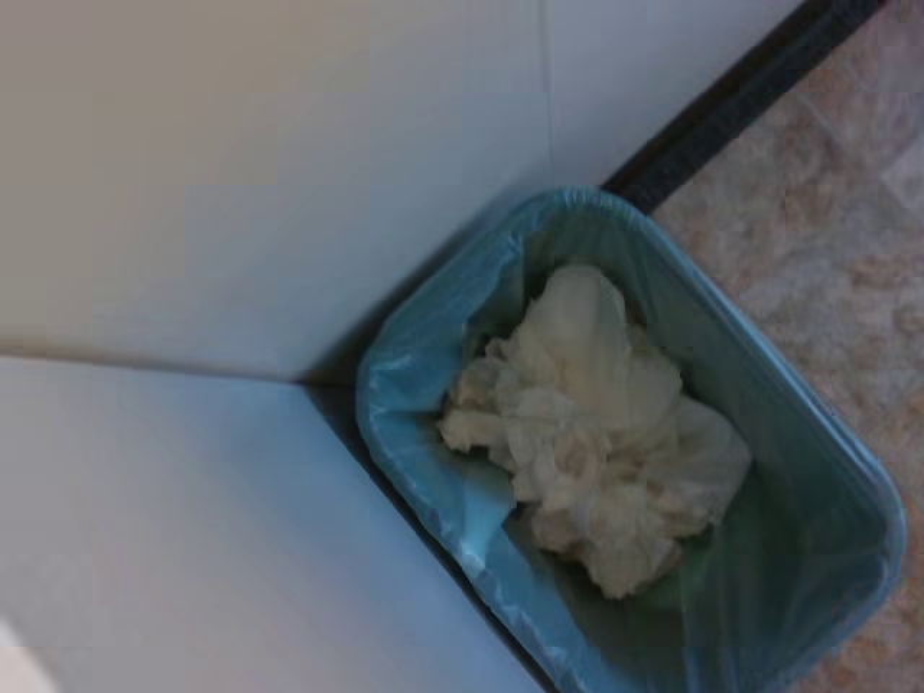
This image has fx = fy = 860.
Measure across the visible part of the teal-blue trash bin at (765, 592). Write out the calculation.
Actual size ≈ 28.2 cm
Opposite edges: (481, 595), (769, 343)
Size in pixels = √((769 - 481)² + (595 - 343)²) = 383 px
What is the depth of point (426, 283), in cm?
64.3
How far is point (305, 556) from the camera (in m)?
0.43
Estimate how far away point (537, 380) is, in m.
0.81
